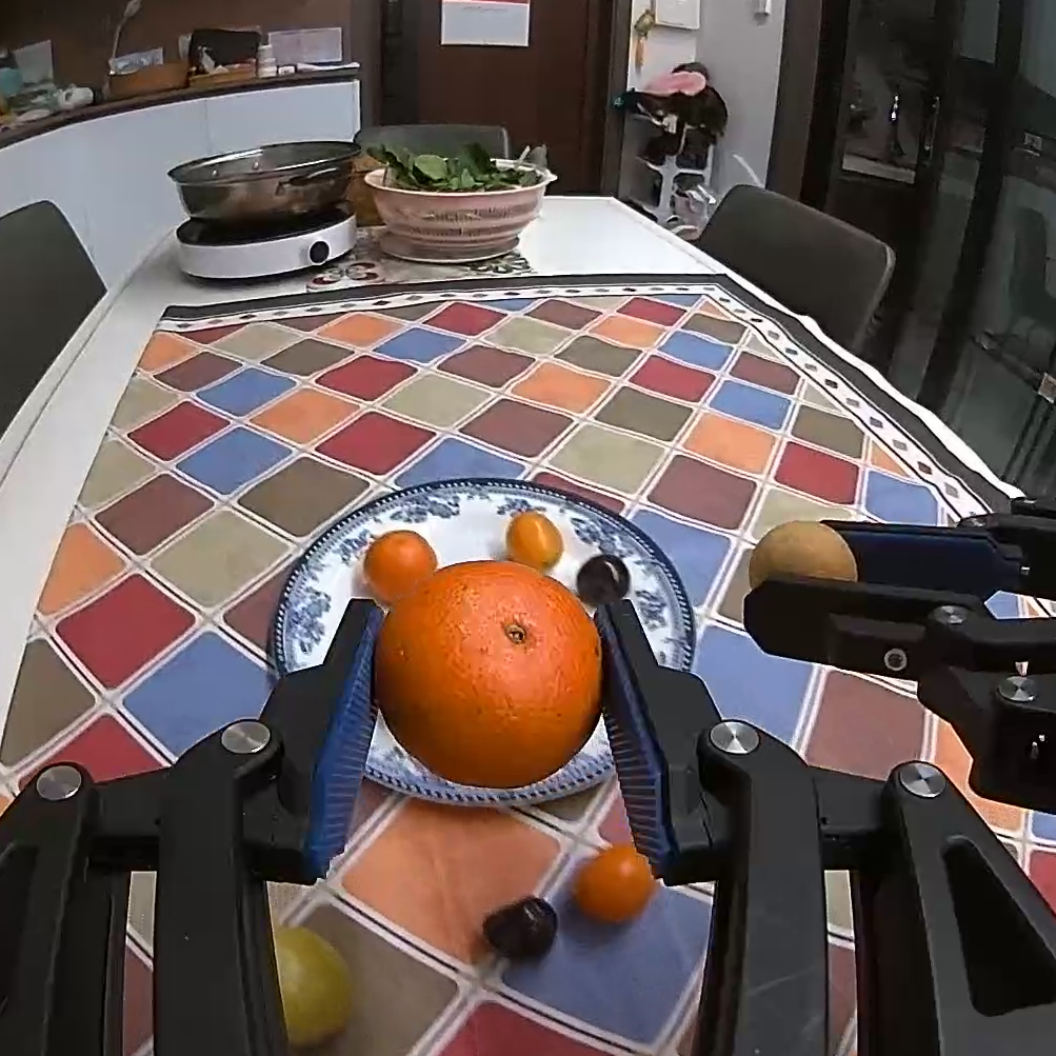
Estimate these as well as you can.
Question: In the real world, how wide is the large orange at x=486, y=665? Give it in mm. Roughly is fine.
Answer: 36

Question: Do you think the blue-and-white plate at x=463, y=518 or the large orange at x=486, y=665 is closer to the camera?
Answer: large orange

